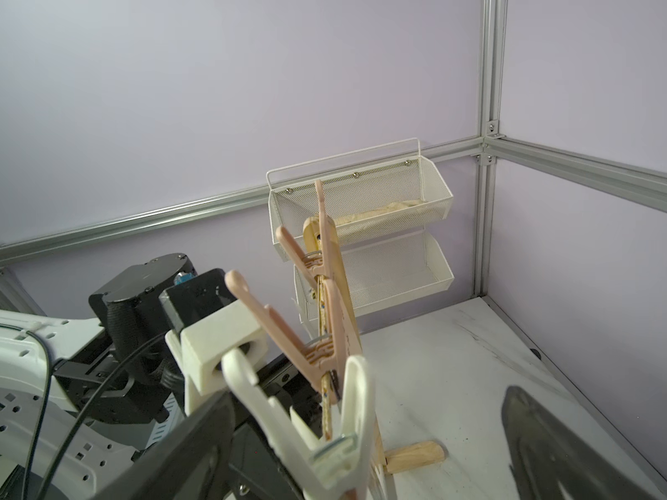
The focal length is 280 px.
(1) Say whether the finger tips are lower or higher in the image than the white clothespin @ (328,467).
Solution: Higher
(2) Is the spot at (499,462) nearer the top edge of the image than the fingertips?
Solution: No
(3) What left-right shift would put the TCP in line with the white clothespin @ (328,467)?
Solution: Left by 0.5 inches
